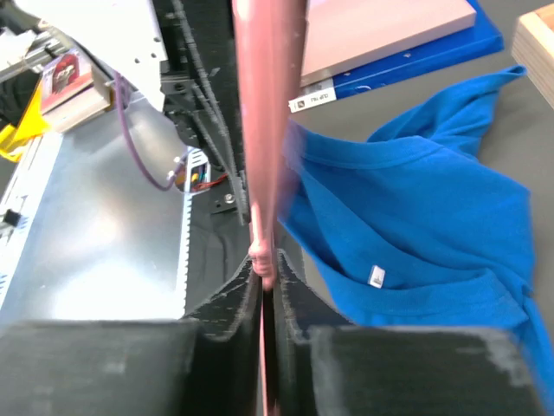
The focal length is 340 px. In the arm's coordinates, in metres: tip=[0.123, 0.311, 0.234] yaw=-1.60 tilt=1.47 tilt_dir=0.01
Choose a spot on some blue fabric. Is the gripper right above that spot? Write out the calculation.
Blue fabric: at (435, 207)
Going straight down, the gripper lands at: (349, 354)
Error right in the image ≈ 0.099 m
Error up in the image ≈ 0.102 m
Image right, in the arm's axes = (cos(yaw), sin(yaw)) = (cos(-1.60), sin(-1.60)) = (-0.029, -1.000)
Image up, in the arm's axes = (-sin(yaw), cos(yaw)) = (1.000, -0.029)
Move = error right × image right + error up × image up = 0.099 × (-0.029, -1.000) + 0.102 × (1.000, -0.029) = (0.099, -0.102) m
New position = tip + move = (0.123, 0.311) + (0.099, -0.102) = (0.222, 0.209) m
Distance to move = √(0.099² + (-0.102)²) = 0.142 m
Lined up (within 0.02 m)? 0.142 ≥ 0.02, so no
